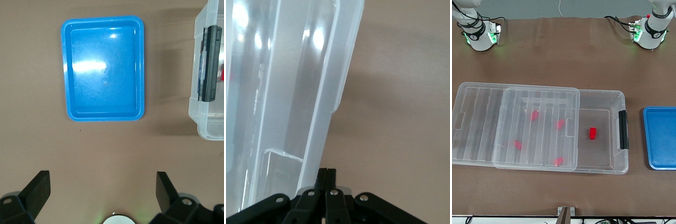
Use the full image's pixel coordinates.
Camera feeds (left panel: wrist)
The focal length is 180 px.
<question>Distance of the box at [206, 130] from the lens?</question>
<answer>46.3 cm.</answer>
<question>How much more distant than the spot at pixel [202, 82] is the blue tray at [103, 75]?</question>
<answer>17.3 cm.</answer>
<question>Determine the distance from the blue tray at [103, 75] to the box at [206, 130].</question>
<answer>36.0 cm.</answer>
